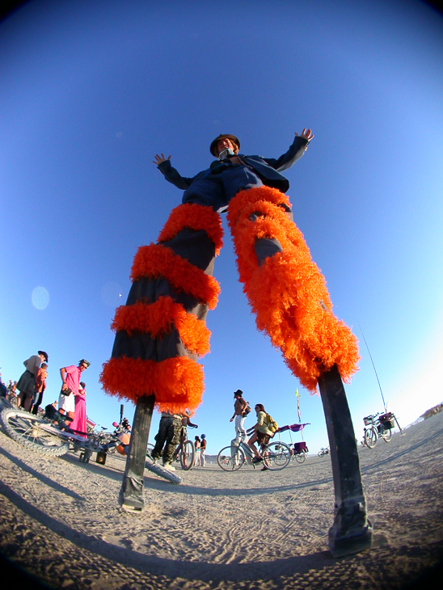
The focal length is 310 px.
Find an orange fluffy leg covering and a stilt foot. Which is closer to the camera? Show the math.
Orange fluffy leg covering: at (168, 314), depth ≈ 171.3 cm
Stilt foot: at (350, 529), depth ≈ 98.1 cm
Compare the depths: 98.1 < 171.3
Closer: stilt foot
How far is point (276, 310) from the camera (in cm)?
133.1
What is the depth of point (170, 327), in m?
1.708
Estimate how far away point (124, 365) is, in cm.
164.0
